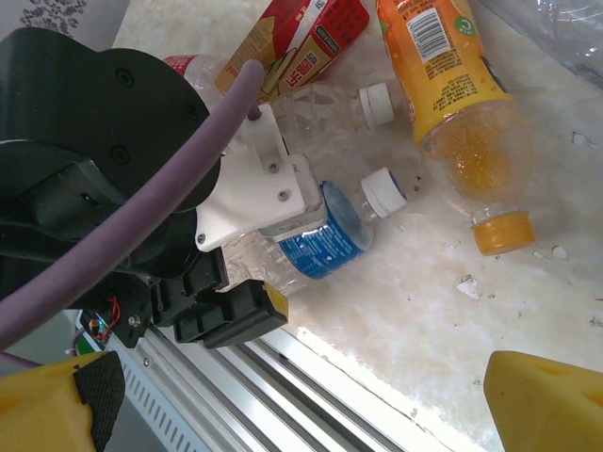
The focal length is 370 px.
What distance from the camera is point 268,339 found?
333 millimetres

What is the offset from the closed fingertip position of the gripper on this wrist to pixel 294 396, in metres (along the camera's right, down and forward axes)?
(-0.007, 0.104, 0.215)

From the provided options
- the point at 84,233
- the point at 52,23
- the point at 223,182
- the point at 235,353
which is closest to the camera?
the point at 84,233

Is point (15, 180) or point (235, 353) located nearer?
point (15, 180)

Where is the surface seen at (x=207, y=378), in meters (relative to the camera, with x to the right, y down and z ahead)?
(-0.092, 0.146, 0.363)

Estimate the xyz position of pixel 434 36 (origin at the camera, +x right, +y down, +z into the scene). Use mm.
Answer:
(83, -122, 230)

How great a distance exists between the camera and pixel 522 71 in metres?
0.255

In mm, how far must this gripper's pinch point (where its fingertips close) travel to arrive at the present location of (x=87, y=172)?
82

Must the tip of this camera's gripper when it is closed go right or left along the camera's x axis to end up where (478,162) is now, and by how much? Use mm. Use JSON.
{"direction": "right", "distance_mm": 100}

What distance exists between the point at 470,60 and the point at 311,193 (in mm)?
129

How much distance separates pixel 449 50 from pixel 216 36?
1.079ft

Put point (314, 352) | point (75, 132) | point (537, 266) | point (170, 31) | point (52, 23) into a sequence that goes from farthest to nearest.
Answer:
point (52, 23), point (170, 31), point (314, 352), point (537, 266), point (75, 132)

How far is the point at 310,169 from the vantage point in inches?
8.06

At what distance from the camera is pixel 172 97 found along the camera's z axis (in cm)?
13.0

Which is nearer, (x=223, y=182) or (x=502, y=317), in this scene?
(x=223, y=182)

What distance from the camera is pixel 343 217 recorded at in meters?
0.263

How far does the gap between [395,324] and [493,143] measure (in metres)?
0.140

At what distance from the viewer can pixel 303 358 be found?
31.0cm

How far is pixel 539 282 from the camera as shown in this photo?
228 mm

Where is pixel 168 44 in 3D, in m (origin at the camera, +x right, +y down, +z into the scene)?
(-0.186, -0.258, 0.511)

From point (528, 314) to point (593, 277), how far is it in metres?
0.041

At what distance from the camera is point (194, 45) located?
1.563 ft

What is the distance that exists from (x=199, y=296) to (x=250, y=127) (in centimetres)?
10.2

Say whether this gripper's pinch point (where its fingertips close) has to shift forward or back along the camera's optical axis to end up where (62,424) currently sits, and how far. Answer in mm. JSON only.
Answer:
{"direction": "back", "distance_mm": 21}

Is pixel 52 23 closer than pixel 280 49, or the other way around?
pixel 280 49

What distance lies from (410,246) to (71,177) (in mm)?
226

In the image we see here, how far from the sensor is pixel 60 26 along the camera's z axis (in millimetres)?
598
